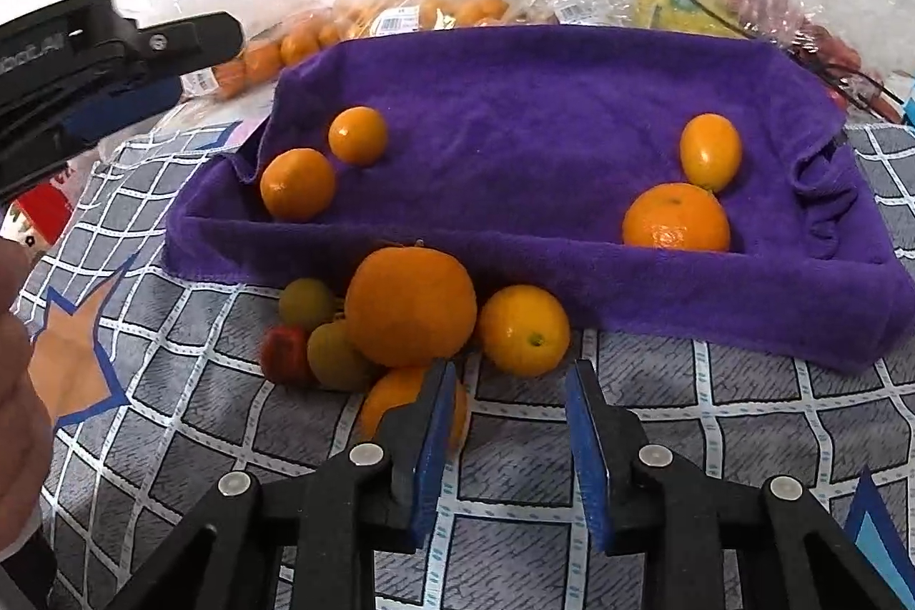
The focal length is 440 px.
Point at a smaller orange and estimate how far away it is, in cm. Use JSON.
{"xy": [523, 329], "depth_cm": 13.8}
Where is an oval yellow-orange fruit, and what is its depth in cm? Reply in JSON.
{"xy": [710, 150], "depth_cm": 18.6}
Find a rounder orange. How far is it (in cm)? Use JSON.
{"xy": [675, 218], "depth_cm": 15.1}
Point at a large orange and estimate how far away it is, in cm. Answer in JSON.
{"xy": [412, 306], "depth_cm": 13.0}
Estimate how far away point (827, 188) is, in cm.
15.5
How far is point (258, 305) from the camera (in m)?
0.18
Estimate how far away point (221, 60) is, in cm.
11.2
